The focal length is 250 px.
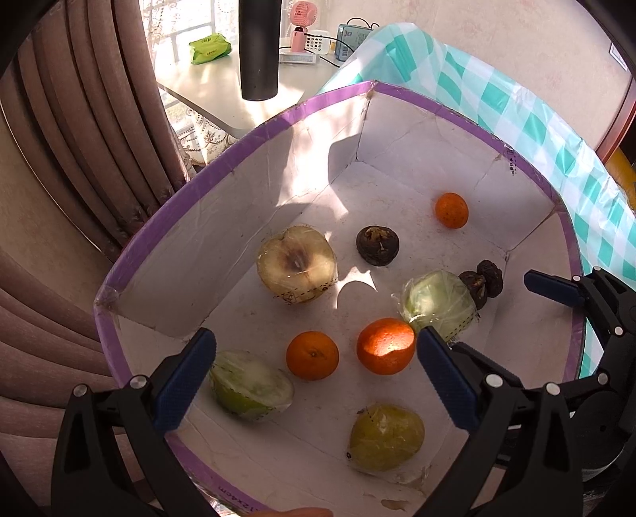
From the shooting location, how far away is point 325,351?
164 millimetres

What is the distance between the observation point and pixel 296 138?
18.2 centimetres

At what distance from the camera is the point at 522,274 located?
199mm

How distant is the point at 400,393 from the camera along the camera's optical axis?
0.18 m

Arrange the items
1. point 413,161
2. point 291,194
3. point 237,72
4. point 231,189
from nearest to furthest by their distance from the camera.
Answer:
point 231,189, point 291,194, point 413,161, point 237,72

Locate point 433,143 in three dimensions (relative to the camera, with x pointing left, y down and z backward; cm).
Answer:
(-13.0, -13.3, -23.0)

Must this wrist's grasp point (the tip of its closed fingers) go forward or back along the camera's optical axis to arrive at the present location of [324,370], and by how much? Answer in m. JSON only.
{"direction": "forward", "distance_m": 0.031}

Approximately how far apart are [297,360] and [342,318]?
0.202ft

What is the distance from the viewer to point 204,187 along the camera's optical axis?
12.7 centimetres

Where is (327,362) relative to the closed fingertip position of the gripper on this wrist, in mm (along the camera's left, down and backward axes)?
(-7, 36, -31)

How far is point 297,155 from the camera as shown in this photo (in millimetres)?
197

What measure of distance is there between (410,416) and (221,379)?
141 millimetres

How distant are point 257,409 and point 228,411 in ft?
0.08

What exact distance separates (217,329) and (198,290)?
0.141ft

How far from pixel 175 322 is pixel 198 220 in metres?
0.08

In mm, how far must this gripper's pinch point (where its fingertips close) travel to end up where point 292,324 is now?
78

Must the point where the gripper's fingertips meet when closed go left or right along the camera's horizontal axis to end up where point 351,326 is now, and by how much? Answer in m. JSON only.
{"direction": "right", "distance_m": 0.029}

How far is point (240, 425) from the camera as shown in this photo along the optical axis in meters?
0.13

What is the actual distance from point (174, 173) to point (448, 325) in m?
0.74

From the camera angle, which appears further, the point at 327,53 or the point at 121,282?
the point at 327,53

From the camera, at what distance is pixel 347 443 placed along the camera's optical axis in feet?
0.51

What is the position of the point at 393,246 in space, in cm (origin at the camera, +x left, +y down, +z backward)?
(-7.1, -1.4, -22.2)

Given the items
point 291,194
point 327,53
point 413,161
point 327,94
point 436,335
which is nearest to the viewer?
point 436,335

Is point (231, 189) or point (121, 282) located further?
point (231, 189)

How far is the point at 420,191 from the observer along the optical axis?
28.3 centimetres

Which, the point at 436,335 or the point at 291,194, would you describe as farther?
the point at 291,194

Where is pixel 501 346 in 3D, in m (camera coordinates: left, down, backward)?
(-0.176, 0.081, -0.175)
